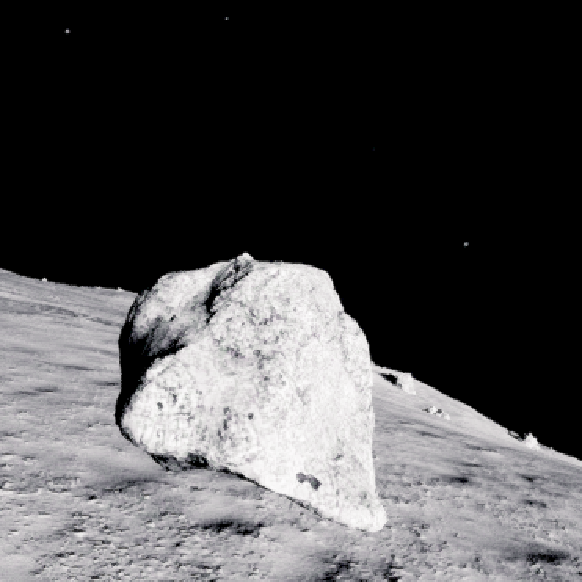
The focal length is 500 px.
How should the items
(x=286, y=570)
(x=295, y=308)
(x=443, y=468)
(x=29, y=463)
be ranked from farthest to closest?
(x=443, y=468) > (x=29, y=463) > (x=286, y=570) > (x=295, y=308)

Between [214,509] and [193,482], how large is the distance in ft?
1.92

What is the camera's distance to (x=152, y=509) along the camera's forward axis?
4676 mm

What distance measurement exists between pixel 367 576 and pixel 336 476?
3868mm

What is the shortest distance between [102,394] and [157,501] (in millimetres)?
3647

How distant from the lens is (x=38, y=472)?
474cm

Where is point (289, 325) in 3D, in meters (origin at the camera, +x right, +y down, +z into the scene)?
(-0.01, 0.10, 1.43)

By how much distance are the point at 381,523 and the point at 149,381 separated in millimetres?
690

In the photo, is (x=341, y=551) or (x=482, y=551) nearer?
(x=341, y=551)

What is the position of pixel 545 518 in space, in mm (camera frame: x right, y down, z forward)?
(3752, 3371, 7712)

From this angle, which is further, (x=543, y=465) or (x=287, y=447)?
(x=543, y=465)

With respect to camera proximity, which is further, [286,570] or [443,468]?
[443,468]

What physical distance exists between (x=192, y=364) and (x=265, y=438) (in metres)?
0.27

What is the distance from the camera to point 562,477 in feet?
38.9

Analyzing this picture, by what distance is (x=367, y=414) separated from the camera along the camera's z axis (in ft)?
5.41

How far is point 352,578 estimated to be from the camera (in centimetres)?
447

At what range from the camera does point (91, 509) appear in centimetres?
436

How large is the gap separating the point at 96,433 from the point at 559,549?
5.92 meters

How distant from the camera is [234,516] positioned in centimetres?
499

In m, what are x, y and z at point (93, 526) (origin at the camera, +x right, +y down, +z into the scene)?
(-1.59, 1.88, 4.10)

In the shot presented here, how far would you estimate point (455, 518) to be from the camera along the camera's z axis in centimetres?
675

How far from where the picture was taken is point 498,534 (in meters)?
6.55

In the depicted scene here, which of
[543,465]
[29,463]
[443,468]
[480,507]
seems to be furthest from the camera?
[543,465]
